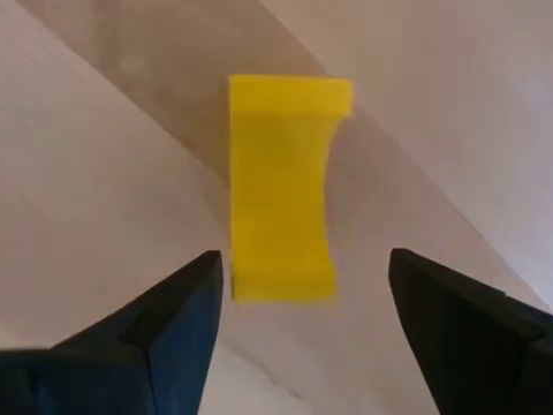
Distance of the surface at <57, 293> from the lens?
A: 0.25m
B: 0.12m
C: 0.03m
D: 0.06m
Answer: B: 0.12m
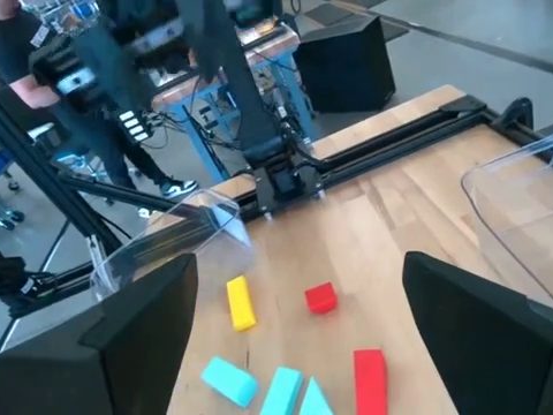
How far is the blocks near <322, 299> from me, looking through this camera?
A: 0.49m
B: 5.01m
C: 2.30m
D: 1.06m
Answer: A: 0.49m
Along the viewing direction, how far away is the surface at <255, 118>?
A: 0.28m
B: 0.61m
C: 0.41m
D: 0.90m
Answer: B: 0.61m
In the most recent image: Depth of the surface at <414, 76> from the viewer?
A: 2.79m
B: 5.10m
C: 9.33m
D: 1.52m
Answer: A: 2.79m
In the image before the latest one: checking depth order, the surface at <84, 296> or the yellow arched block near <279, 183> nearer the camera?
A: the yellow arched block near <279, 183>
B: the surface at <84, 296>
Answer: A: the yellow arched block near <279, 183>
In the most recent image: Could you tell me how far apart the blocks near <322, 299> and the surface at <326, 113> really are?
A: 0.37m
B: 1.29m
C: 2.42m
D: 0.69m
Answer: C: 2.42m
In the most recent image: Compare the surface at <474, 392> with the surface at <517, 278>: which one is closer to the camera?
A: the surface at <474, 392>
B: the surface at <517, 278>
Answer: A: the surface at <474, 392>
